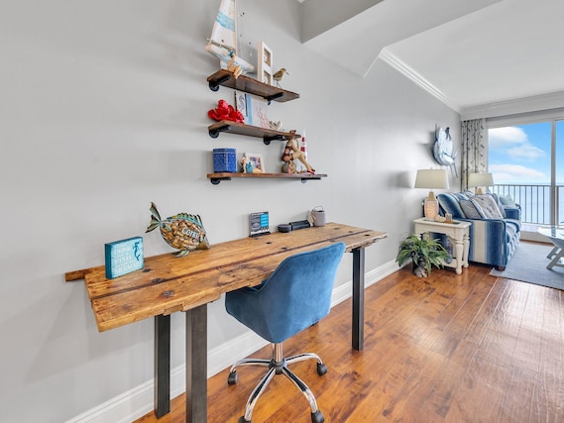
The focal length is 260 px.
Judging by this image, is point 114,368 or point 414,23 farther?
point 414,23

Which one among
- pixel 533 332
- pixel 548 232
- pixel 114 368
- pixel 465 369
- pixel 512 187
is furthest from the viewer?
pixel 512 187

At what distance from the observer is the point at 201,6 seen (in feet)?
4.74

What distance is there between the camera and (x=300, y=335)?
1.92m

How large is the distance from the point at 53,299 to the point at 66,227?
0.97 ft

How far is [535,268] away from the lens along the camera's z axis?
3.11m

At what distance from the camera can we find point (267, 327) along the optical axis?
1143mm

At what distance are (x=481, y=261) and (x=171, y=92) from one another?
12.5ft

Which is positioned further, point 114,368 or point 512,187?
point 512,187

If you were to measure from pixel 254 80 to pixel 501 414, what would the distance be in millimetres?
2133

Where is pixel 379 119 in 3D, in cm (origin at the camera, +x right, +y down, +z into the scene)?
(106, -101, 280)

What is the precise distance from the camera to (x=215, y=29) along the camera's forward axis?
140cm

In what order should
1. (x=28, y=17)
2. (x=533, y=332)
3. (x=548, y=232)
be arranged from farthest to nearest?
(x=548, y=232) → (x=533, y=332) → (x=28, y=17)

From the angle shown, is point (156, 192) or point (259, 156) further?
point (259, 156)

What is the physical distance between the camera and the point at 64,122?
3.58ft

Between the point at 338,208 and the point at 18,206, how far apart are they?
6.66 ft

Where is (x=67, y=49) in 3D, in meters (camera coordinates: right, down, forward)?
(-0.87, -0.66, 1.09)

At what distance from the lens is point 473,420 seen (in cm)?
119

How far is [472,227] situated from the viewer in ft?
10.6

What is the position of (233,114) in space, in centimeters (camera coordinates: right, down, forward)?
(-28, -56, 151)

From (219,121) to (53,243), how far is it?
944mm

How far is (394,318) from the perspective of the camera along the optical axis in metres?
2.10

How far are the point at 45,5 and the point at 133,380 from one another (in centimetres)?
166
